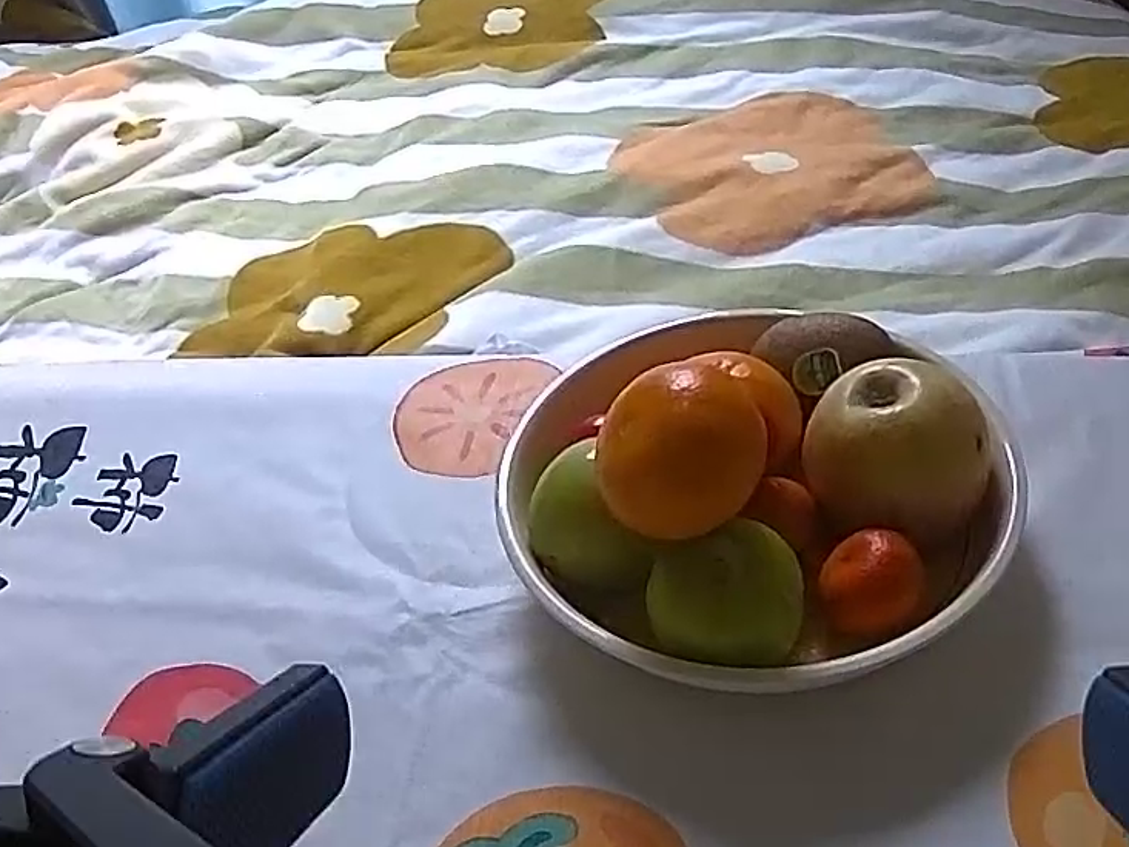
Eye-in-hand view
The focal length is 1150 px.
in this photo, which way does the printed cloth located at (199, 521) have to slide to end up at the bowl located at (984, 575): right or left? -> Right
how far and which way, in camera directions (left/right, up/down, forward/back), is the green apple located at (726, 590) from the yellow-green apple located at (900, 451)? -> 0.062 m to the left; 0.043 m down; 0.034 m back
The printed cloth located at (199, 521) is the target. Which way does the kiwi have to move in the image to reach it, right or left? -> Left
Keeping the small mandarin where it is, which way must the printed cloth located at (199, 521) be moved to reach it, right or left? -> Right
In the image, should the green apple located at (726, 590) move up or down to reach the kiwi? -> Up
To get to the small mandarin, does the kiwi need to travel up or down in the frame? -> Down
